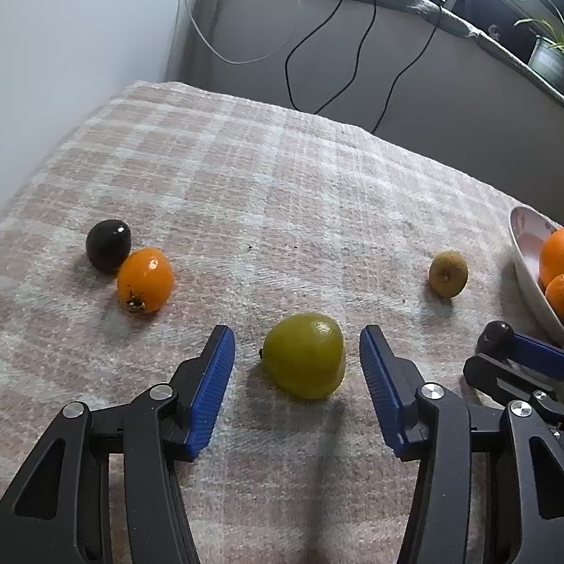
Ignore everything else; how wide is the smooth yellow-green fruit near [304, 354] in m? Leave out the unit.
0.032

Which one is closer to the lens, the pink-and-white checked cloth or the glossy dark fruit near [108, 245], in this image?
glossy dark fruit

how far is it the shiny orange persimmon near [145, 279] to the glossy dark fruit near [108, 245]
Use m. Leave out the unit.
0.027

Measure the pink-and-white checked cloth near [254, 179] to the smooth yellow-green fruit near [304, 354], straight line. Use m. Leave out the unit.
0.127

